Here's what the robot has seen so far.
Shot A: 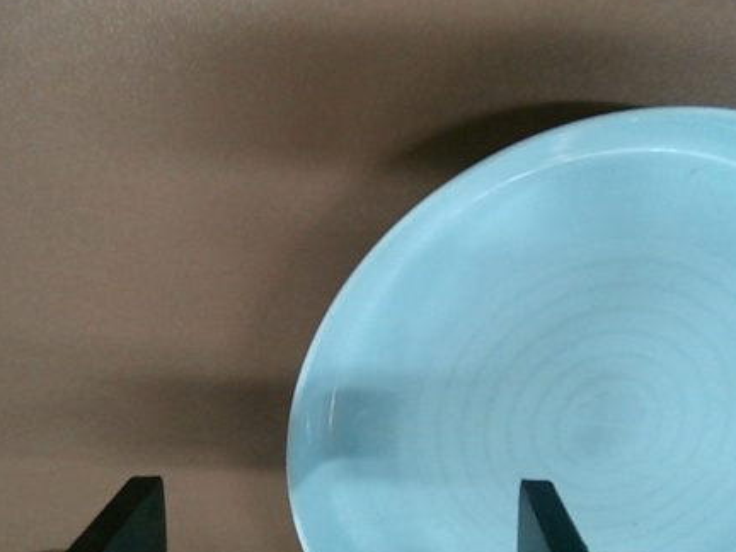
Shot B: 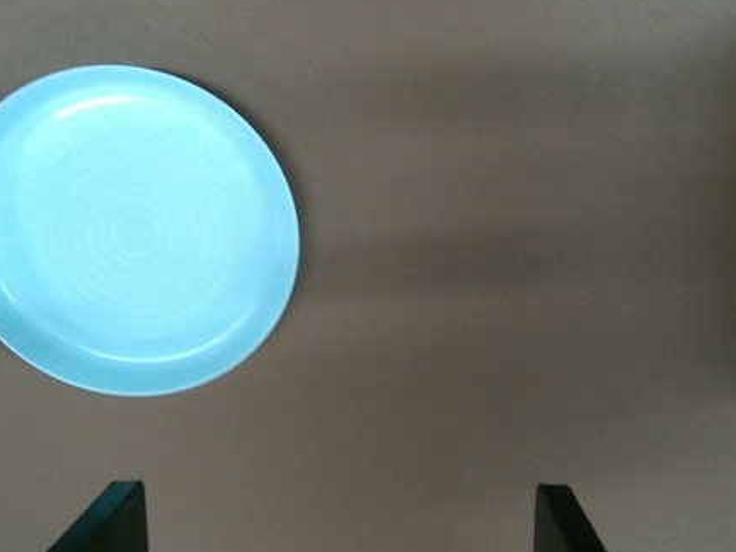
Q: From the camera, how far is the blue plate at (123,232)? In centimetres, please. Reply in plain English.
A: 37.7cm.
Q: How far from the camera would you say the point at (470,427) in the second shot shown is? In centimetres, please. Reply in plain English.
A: Maybe 44.0cm.
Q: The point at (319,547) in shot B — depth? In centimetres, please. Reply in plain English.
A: Maybe 45.7cm.
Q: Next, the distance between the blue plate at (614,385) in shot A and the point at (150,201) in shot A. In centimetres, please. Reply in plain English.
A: ~13.8cm
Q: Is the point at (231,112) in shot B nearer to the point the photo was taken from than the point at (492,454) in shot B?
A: yes
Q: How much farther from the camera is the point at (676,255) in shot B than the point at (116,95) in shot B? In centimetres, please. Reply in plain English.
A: 6.6cm behind.
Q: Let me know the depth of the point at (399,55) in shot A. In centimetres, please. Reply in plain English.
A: Its depth is about 16.1cm.
